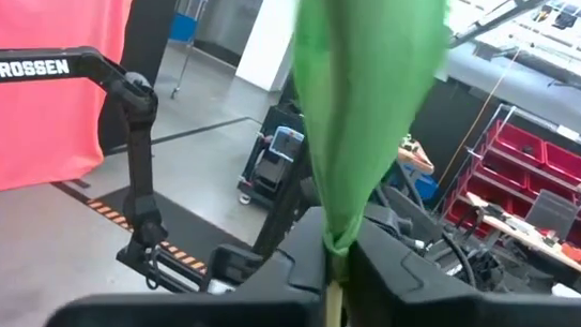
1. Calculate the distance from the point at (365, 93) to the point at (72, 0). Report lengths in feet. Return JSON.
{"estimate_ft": 7.1}
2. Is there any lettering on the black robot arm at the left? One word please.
Yes
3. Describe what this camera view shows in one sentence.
A dark gripper holds something green and floppy close to the camera, with a black robot arm, a red-pink sheet, and red bins on a rack in a workshop behind it.
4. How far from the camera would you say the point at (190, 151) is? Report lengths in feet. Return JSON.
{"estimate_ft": 10.8}
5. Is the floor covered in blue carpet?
No, it's a plain grey floor.
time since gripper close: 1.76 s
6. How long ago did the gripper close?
1.76 s ago
